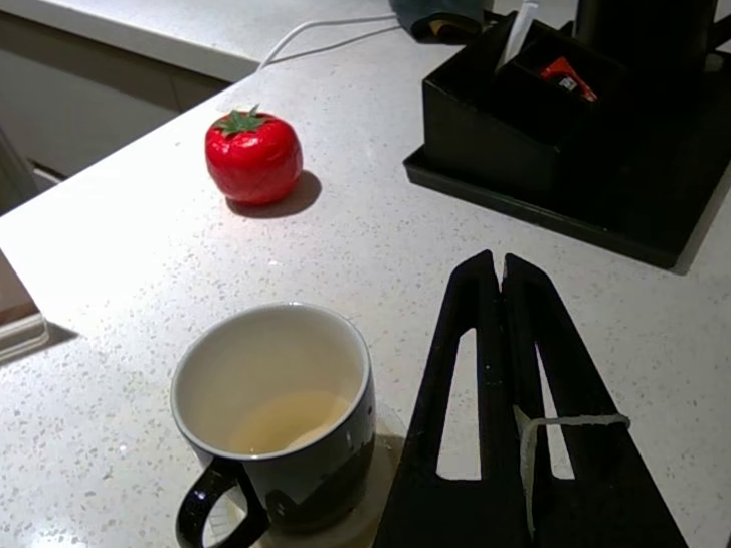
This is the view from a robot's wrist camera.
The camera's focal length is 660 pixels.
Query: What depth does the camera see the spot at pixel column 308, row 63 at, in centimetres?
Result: Roughly 75.5 cm
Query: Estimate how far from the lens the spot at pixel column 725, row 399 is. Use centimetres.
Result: Roughly 36.7 cm
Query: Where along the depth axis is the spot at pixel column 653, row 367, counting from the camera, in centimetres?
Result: Roughly 39.1 cm
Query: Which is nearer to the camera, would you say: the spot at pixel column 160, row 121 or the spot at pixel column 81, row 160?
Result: The spot at pixel column 160, row 121
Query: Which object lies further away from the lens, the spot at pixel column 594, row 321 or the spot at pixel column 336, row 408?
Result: The spot at pixel column 594, row 321
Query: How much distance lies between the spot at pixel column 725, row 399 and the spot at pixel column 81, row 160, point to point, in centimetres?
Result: Roughly 115.6 cm
